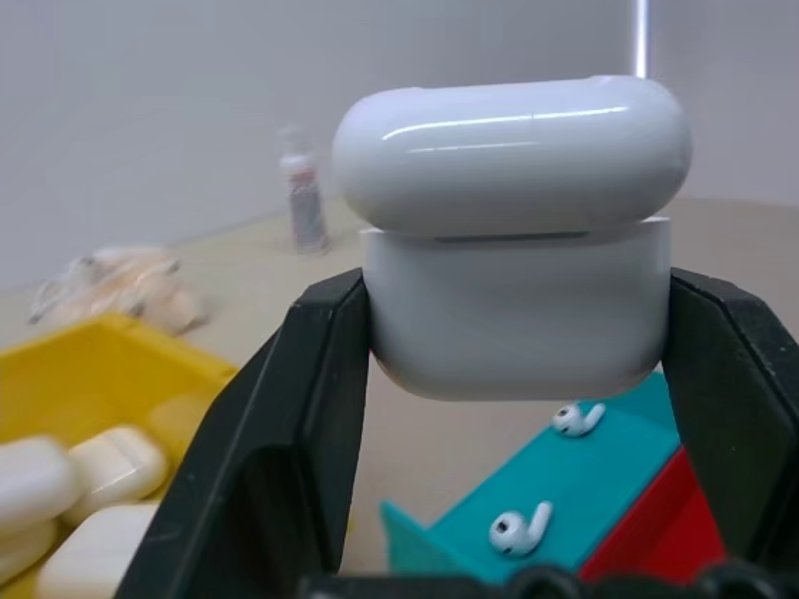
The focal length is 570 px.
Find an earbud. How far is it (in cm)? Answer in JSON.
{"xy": [512, 538], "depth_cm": 21.3}
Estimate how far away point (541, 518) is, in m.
0.223
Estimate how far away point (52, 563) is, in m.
0.201
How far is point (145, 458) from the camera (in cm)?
25.5
